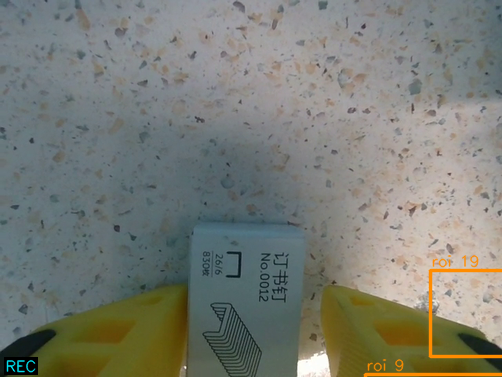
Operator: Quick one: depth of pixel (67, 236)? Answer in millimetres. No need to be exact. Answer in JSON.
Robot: {"value_mm": 91}
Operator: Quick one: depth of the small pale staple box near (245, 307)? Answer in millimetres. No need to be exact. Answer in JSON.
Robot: {"value_mm": 81}
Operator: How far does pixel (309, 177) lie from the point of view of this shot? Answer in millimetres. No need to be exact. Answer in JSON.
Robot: {"value_mm": 96}
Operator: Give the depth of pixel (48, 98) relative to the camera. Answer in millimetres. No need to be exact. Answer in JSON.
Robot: {"value_mm": 88}
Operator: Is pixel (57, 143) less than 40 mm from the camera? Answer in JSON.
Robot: {"value": false}
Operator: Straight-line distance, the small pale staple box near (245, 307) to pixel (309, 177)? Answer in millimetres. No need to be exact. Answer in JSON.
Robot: {"value_mm": 43}
